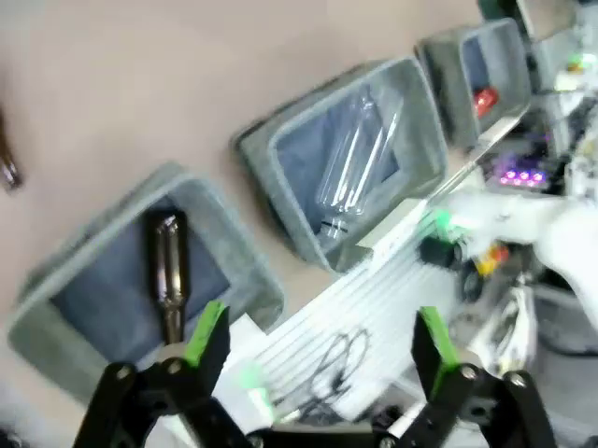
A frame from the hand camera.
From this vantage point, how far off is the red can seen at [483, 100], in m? about 0.610 meters
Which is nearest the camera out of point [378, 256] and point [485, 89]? point [378, 256]
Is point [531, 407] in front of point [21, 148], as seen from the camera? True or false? true
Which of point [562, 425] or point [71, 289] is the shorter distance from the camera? point [71, 289]
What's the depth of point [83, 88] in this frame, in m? about 0.327 meters
